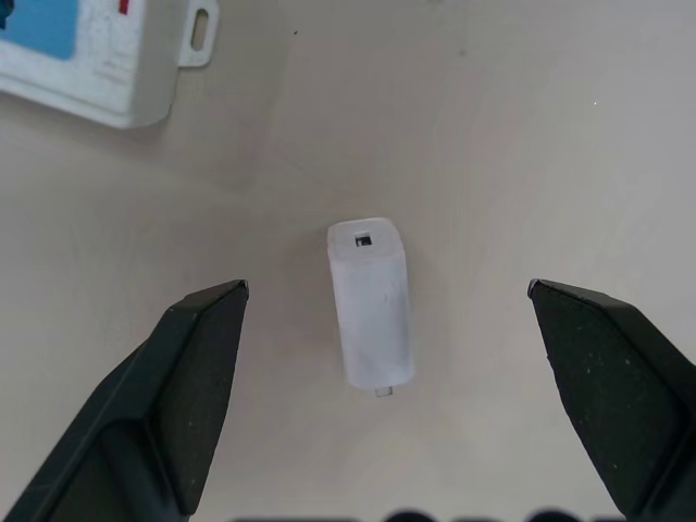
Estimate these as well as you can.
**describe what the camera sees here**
Two dark gripper fingers are open on either side of a small white plastic object on a pale surface, with part of a larger white item at the top left.

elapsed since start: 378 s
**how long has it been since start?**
It's been 378 s since start.

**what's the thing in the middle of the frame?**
It's a small white rectangular plastic piece with a little dark slot near one end.

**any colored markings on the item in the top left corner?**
blue patch and a small red mark

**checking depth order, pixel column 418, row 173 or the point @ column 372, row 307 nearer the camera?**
point @ column 372, row 307

